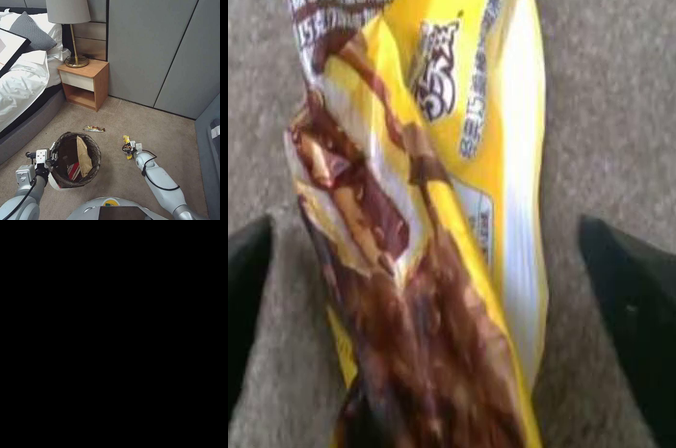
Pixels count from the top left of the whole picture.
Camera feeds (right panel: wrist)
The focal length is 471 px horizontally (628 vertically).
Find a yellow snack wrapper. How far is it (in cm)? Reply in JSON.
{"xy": [423, 213], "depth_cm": 9.9}
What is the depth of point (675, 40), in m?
0.14
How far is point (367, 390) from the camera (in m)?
0.10
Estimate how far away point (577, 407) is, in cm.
12.2
